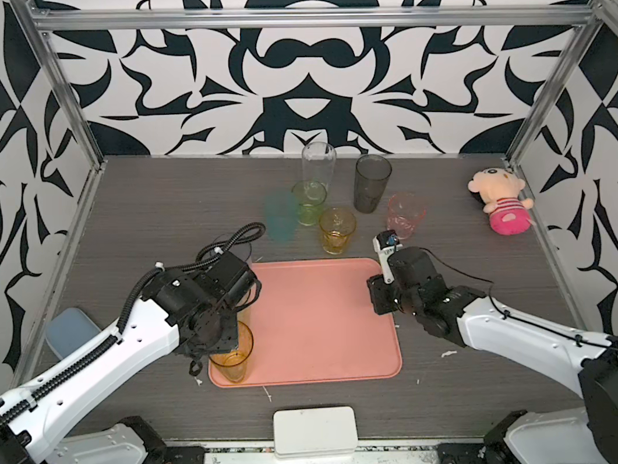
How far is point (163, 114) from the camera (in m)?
1.190
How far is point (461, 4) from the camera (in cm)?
96.0
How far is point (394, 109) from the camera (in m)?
1.172
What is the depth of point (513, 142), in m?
1.260
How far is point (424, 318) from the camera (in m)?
0.664
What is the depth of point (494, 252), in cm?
106.6
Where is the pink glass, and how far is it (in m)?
(403, 216), 1.106 m
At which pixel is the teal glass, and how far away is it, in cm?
(282, 223), 107.5 cm
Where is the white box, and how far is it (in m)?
(305, 431), 0.752 m
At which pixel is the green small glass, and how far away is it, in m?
(309, 196), 1.131 m
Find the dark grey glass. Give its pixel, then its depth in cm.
(370, 179), 104.8 cm
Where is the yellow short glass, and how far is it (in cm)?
(335, 225), 103.4 cm
